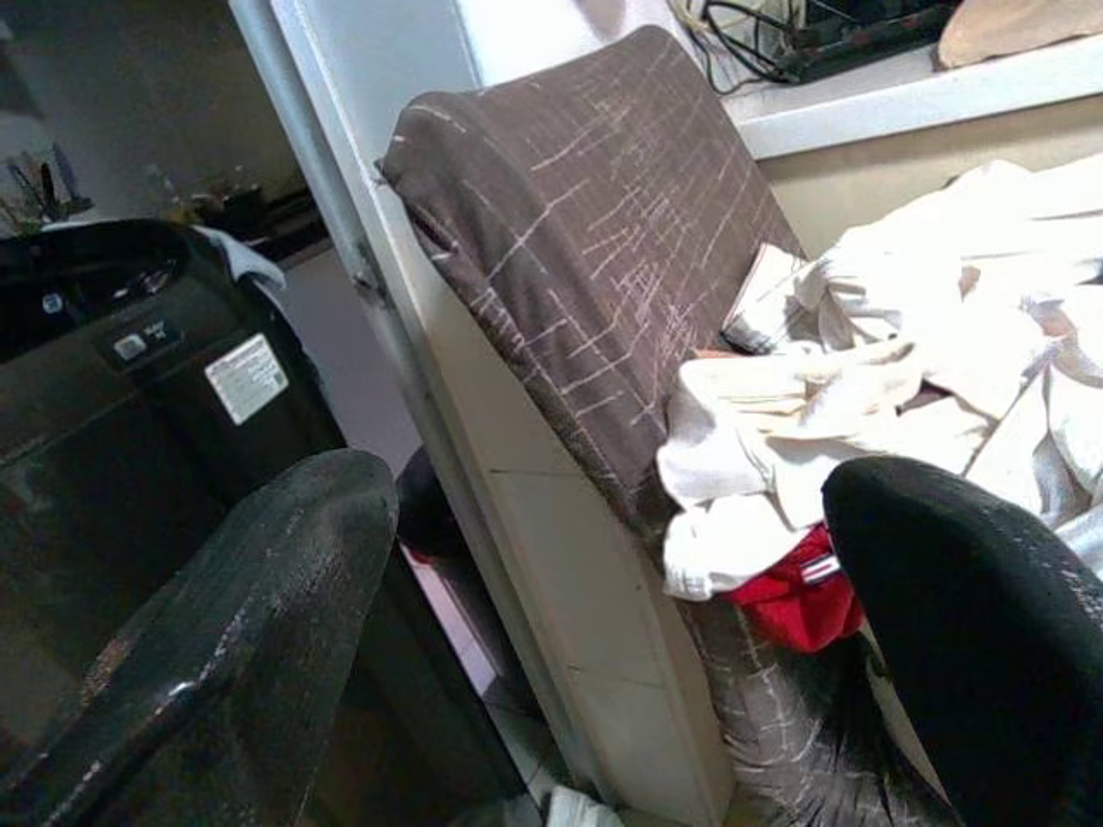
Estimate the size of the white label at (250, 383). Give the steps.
True size ≈ 4.7 cm
Opposite edges: (231, 352), (264, 404)
Size in pixels = √((264 - 231)² + (404 - 352)²) = 62 px
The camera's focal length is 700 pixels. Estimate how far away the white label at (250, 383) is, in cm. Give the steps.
Distance from the camera = focal length × true size / size in pixels = 700 × 4.7 / 62 = 53.1 cm
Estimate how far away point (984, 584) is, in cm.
6.9
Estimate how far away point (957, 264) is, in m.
0.407
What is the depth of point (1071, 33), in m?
0.521
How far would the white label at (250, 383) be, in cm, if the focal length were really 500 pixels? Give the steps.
Distance from the camera = focal length × true size / size in pixels = 500 × 4.7 / 62 = 37.9 cm
